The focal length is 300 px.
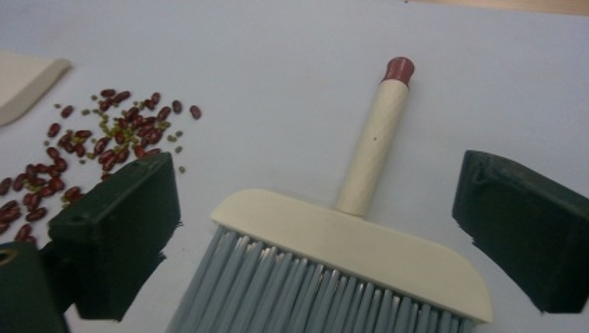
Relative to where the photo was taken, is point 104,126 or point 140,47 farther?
point 140,47

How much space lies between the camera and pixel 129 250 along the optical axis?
0.226ft

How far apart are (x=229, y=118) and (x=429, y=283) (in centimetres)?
19.3

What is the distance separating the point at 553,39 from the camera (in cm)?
25.4

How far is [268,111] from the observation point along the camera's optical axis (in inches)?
10.13

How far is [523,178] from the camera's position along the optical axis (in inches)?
2.89

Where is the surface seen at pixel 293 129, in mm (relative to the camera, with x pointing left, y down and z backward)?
(0, -29, -243)

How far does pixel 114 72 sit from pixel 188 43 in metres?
0.084

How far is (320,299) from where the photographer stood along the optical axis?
164 mm

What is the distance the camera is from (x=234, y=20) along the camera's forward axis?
1.114 ft

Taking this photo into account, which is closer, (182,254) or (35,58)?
(182,254)

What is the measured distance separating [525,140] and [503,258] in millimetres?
174

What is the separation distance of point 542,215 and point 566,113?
20.8 cm

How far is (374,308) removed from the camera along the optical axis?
15.6 cm

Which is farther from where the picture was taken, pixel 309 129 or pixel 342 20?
pixel 342 20

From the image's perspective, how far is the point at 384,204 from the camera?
0.198 m

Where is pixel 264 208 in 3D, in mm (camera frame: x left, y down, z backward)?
(18, 26, -187)

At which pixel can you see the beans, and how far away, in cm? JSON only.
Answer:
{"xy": [104, 143], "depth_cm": 26.4}
